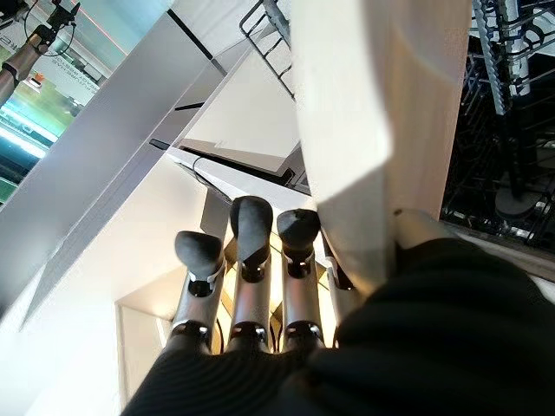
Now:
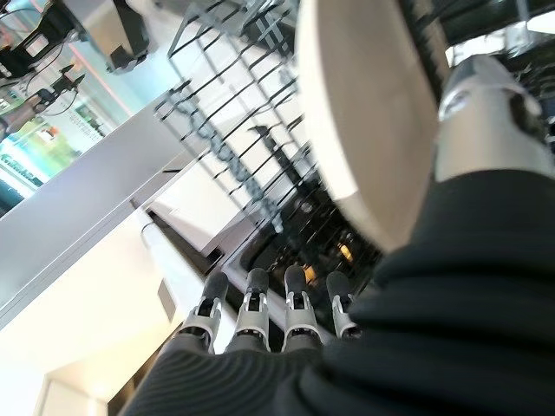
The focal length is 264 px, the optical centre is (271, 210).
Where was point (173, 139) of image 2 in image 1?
[179, 72]
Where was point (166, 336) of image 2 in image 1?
hidden
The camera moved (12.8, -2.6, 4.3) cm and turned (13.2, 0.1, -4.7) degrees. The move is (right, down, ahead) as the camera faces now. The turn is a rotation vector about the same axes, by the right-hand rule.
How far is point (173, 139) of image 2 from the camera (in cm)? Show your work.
In image 1: (179, 72)
Lens distortion: small
Without the rotation = (179, 72) rotated by (-13.2, -0.1, 4.7) degrees = (195, 136)
Parallax in x = 195 - 173 = 22 px
Pixels from centre = 195 - 271 = -76 px
Depth = (focal length × move right - pixels from centre × move ahead) / parallax = (264 × 12.8 - (-76) × 4.3) / 22 = (3379.2 - (-326.8)) / 22 = 3706 / 22 = 168.5 cm
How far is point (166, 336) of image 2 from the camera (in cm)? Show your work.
In image 1: hidden, so can't triangulate
Depth by eye ≈ 116.0 cm
